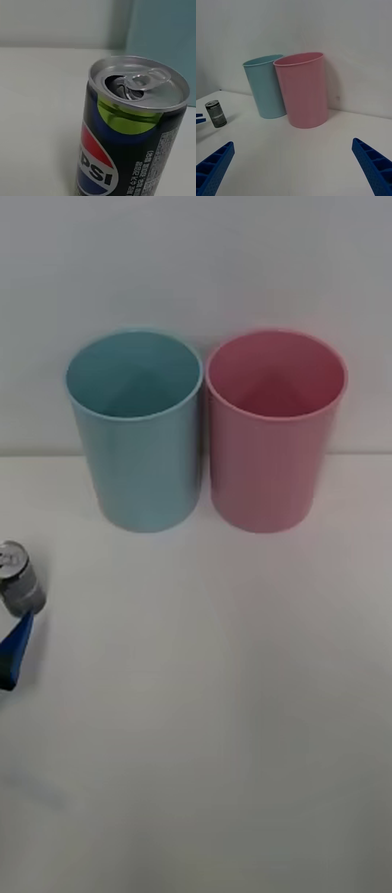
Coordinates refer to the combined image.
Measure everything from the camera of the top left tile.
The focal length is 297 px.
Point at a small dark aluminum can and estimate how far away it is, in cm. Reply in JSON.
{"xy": [131, 147], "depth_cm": 14.4}
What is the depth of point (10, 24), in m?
0.378
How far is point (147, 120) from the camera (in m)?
0.134
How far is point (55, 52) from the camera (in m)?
0.400
